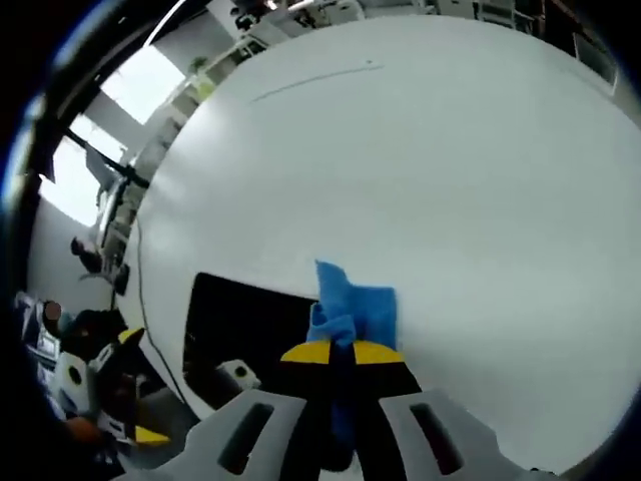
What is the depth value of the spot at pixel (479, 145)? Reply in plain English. Depth: 15.9 cm.
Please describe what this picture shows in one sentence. A wide-angle view from a gripper with yellow-tipped fingers shows a blue cloth and a flat black object on a white table in a room with bright windows.
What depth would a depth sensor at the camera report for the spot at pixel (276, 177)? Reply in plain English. It's 23.6 cm away.
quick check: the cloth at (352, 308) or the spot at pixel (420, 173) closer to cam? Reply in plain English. Going with the cloth at (352, 308).
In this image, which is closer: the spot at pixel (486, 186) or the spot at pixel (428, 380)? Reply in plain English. The spot at pixel (428, 380) is nearer the lens.
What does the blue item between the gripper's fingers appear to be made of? Soft woven fabric
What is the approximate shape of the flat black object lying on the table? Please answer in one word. Rectangular
